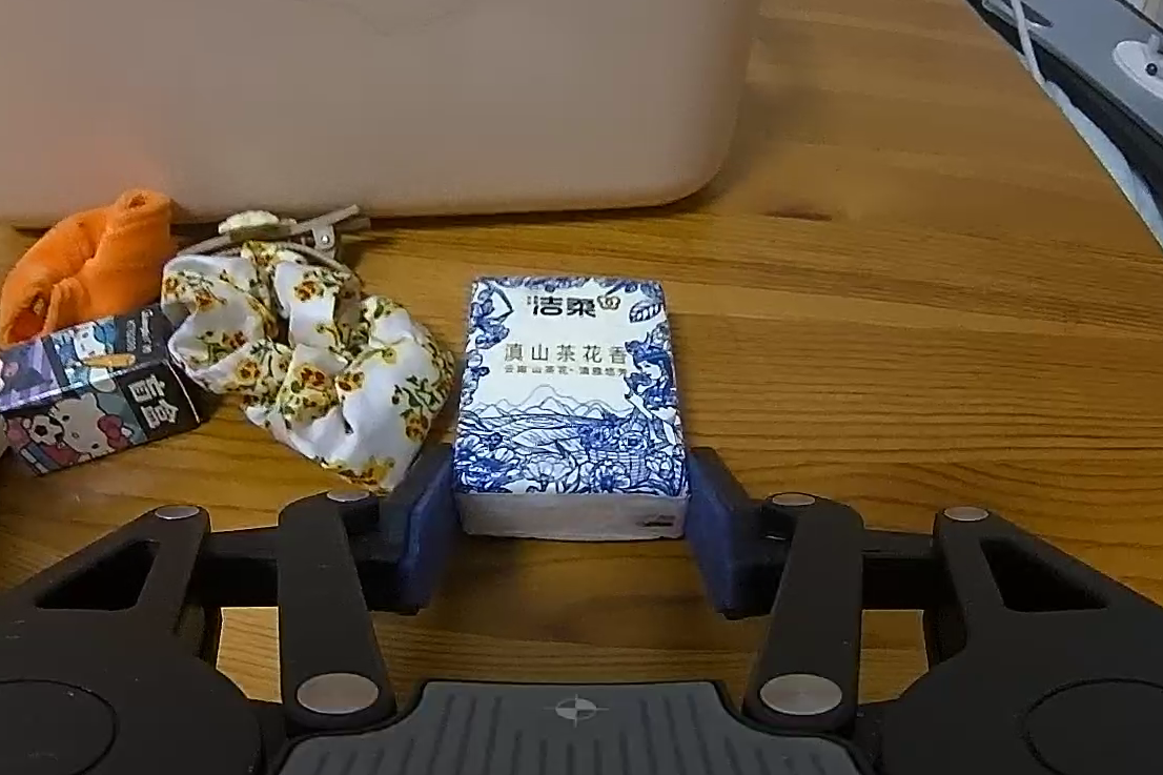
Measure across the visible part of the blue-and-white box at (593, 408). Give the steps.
Actual size ≈ 4.1 cm
Endpoints: (460, 408), (678, 408)
Size in pixels = 678 − 460 = 218 px
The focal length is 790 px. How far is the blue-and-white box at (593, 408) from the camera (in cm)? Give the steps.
Distance = focal length × actual size ÷ size in pixels = 790 × 4.1 ÷ 218 = 14.9 cm
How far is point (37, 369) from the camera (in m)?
0.160
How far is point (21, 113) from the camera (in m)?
0.192
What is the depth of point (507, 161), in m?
0.219
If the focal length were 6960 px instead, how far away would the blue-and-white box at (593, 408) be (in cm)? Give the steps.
Distance = focal length × actual size ÷ size in pixels = 6960 × 4.1 ÷ 218 = 130.9 cm
